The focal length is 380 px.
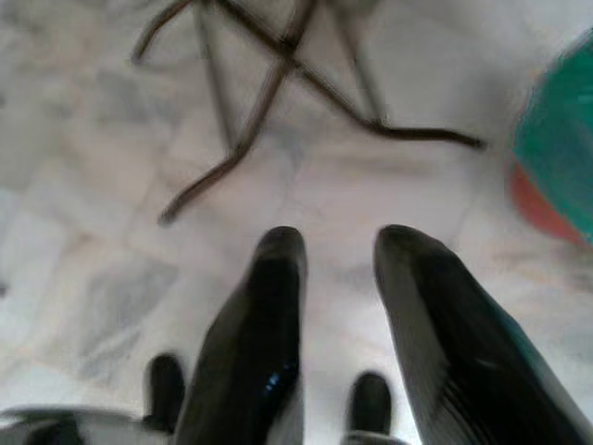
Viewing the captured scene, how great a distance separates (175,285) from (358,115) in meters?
0.459

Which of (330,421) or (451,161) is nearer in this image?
(330,421)

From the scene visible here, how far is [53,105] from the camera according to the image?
0.879 meters

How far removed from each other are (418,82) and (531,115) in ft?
1.230

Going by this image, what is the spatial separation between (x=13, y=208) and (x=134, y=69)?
416mm

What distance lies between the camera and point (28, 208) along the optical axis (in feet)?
2.744

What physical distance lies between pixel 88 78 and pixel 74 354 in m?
0.620

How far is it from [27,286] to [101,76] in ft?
1.628

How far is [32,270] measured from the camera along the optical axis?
0.785 m

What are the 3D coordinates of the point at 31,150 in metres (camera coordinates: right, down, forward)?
(-0.616, -0.161, 0.864)

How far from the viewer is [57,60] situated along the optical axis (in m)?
0.901

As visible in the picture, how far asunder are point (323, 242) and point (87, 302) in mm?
481

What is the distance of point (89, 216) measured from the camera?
0.810 metres

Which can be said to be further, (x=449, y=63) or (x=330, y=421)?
(x=449, y=63)

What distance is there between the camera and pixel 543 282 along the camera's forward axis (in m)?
0.648

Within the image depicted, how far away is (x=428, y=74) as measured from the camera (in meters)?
0.839

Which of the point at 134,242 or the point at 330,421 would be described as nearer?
the point at 330,421

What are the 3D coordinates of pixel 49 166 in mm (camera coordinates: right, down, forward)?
(-567, -122, 852)

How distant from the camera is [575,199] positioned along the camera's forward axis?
45.9cm

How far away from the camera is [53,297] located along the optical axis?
0.753 metres

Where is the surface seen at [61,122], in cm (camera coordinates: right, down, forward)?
(-55.0, -22.6, 86.8)
